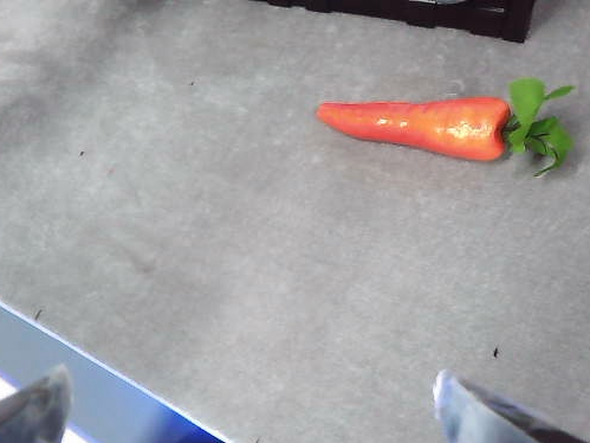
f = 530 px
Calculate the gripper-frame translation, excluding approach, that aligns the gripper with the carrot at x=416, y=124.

Right by 4.4 in and up by 1.6 in.

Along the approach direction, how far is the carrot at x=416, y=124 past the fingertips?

~10.7 in.

